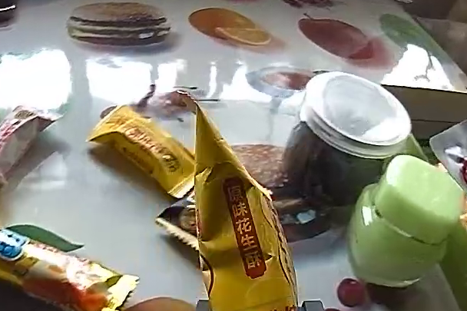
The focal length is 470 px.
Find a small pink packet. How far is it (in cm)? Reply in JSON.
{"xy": [8, 140], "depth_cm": 24.9}
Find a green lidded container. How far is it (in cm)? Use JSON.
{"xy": [404, 229], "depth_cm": 23.5}
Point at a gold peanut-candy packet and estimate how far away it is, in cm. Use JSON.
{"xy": [243, 249], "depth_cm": 11.1}
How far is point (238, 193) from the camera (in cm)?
11.5
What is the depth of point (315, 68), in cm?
41.1
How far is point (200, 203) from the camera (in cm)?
11.6
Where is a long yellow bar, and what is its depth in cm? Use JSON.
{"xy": [12, 257], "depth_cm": 19.9}
